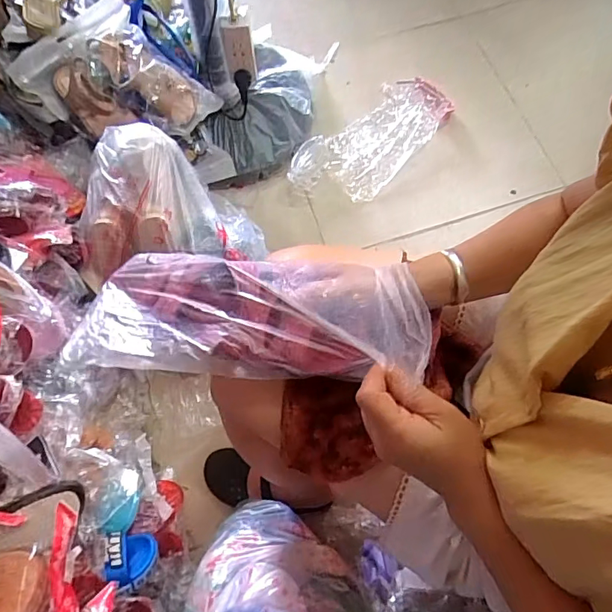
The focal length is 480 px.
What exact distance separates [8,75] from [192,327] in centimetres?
81.3

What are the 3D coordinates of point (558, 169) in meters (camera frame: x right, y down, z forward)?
(0.617, -0.333, 1.160)

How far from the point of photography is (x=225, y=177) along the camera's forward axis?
1.111 m

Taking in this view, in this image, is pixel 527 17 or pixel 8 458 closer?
pixel 8 458

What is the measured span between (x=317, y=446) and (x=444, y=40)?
1268 mm

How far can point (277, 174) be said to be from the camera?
1.141m

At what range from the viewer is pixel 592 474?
26.4 cm

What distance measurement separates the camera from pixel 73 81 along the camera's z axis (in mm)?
947

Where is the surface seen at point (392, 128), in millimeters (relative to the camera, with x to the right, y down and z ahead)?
(217, -447, 1193)

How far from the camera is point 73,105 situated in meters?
0.959

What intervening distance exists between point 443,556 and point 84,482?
1.543 ft

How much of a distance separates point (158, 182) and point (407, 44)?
0.864m

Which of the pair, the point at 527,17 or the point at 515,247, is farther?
the point at 527,17

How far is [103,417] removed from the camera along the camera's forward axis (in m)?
0.852

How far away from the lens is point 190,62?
1021mm

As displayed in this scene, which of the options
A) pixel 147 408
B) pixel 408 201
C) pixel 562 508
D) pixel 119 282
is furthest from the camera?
pixel 408 201

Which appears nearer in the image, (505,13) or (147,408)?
(147,408)

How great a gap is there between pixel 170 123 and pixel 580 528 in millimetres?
996

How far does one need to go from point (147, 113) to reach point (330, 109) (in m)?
0.470

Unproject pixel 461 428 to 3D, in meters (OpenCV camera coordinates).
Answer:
(0.111, 0.088, 0.340)

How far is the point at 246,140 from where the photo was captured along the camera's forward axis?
1.116 meters

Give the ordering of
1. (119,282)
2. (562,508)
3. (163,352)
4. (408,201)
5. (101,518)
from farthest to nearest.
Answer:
1. (408,201)
2. (101,518)
3. (119,282)
4. (163,352)
5. (562,508)

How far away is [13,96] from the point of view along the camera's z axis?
0.965m
